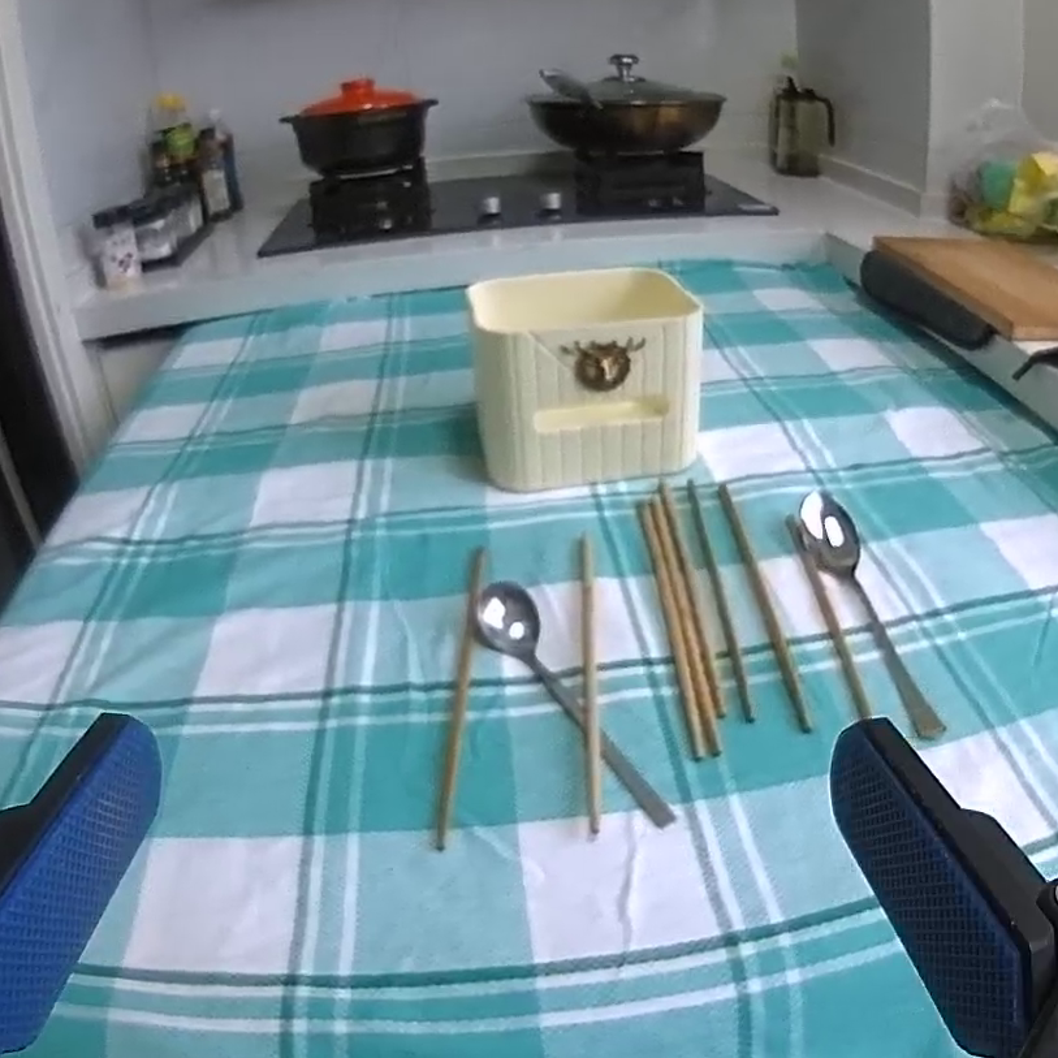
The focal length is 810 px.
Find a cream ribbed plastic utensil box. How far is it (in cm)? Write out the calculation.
Pixel: (587, 363)
Edges: (475, 387), (699, 369)
Apparent size = sqrt((699 - 475)^2 + (387 - 369)^2) = 225 px
True size: about 15.8 cm
Distance from the camera = focal length * true size / apparent size = 810 * 15.8 / 225 = 56.9 cm
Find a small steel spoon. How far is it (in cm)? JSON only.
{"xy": [825, 529], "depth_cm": 48.4}
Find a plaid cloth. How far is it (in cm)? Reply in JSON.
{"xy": [689, 1017], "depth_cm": 25.0}
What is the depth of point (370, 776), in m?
0.370
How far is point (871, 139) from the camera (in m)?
1.171
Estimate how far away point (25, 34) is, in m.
0.775
